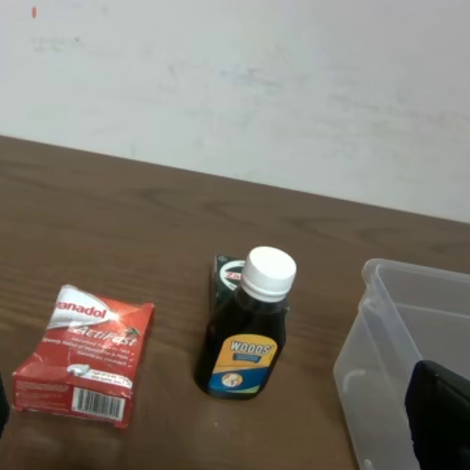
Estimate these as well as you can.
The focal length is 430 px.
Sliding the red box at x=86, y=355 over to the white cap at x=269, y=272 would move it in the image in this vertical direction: up.
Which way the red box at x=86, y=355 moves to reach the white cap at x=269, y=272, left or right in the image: right.
